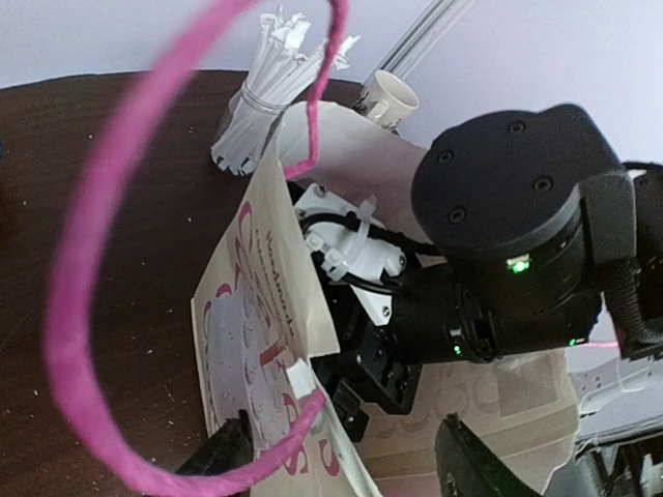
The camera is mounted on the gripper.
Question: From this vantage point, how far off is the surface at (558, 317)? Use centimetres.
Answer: 13.6 cm.

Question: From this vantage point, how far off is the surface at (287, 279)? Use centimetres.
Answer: 11.9 cm.

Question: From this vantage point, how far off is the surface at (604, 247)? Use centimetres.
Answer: 9.5 cm.

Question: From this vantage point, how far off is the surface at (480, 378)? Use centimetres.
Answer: 20.8 cm.

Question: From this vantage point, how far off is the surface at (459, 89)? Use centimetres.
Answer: 66.8 cm.

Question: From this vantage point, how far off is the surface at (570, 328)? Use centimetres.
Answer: 13.7 cm.

